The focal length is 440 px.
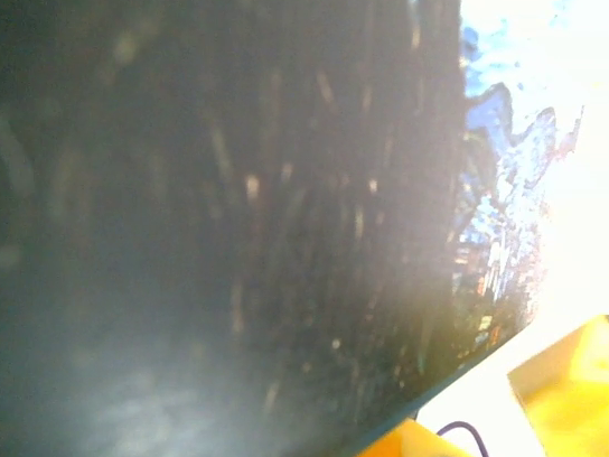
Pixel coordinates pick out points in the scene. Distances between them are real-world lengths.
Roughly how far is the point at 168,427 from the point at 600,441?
132 mm

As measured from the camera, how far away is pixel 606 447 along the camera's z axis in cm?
12.7

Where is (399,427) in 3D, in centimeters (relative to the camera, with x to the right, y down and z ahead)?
(1.5, 3.3, 7.2)

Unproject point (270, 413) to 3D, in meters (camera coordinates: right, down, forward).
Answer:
(-0.004, 0.022, 0.050)

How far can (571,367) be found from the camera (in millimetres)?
105

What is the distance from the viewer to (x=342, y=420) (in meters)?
0.061

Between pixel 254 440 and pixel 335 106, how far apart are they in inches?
1.52

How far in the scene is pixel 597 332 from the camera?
120 mm

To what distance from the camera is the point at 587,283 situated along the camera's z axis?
54.6 centimetres

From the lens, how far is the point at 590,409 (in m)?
0.112

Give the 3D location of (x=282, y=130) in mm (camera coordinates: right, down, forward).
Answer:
(-2, -10, 45)

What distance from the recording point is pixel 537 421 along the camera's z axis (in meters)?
0.112

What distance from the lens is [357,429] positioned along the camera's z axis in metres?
0.063

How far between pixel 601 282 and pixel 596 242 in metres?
0.049

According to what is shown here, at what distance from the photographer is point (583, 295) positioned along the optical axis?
54.9 cm

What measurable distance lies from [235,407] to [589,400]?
101mm
